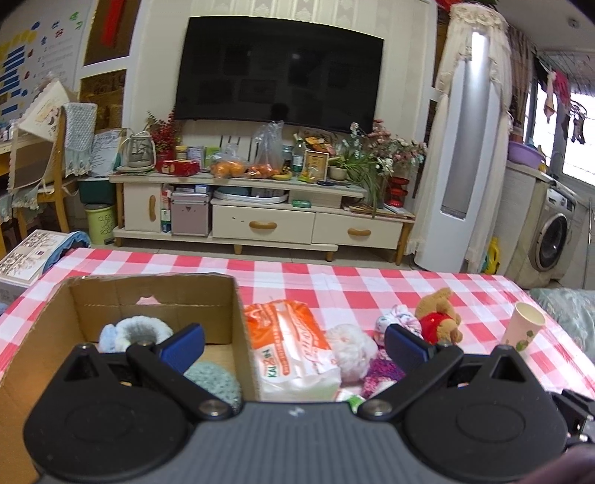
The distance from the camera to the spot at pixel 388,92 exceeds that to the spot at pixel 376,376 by 1.14 m.
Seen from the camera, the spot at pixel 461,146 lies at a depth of 1.22 m.
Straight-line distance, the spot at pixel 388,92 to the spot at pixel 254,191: 1.03 m.
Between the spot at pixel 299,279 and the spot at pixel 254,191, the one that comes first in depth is the spot at pixel 299,279.
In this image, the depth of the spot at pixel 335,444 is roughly 0.05 m.
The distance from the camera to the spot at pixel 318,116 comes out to 1.41 m.
